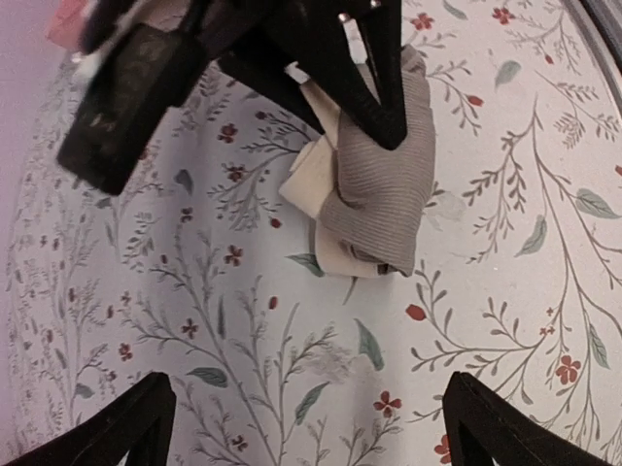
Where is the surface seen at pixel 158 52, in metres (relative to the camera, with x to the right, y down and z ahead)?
(-0.040, -0.047, 0.074)

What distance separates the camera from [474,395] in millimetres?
75

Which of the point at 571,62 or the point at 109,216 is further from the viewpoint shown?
the point at 109,216

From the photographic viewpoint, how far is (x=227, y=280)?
0.695 feet

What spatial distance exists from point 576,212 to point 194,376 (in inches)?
10.39

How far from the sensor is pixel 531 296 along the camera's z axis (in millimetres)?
147

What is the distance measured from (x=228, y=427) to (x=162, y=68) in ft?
0.692

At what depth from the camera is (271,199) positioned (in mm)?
212

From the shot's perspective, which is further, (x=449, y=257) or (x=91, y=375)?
(x=91, y=375)

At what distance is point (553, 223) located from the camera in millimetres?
149

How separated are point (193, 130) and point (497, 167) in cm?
22.3

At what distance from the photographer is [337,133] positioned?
14.6 cm

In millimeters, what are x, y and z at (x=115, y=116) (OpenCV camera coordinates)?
(-50, -29, 72)

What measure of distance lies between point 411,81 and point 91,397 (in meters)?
0.362

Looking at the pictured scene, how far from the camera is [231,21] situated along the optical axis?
0.104m

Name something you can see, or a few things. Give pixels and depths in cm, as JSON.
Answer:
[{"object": "underwear", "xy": [375, 184], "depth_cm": 13.6}]

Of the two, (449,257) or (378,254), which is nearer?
(378,254)

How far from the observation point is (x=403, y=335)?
0.167 meters
